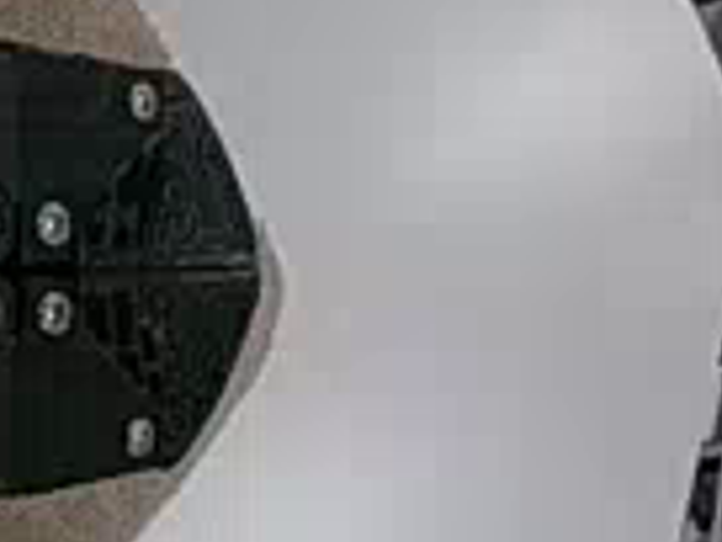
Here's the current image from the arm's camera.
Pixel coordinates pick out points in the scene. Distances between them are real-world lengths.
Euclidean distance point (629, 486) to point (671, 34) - 0.32m
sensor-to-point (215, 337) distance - 0.20m
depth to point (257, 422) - 0.36m
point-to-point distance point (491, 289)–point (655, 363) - 0.16m
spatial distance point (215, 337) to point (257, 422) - 0.16m
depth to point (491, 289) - 0.48m
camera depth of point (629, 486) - 0.54m
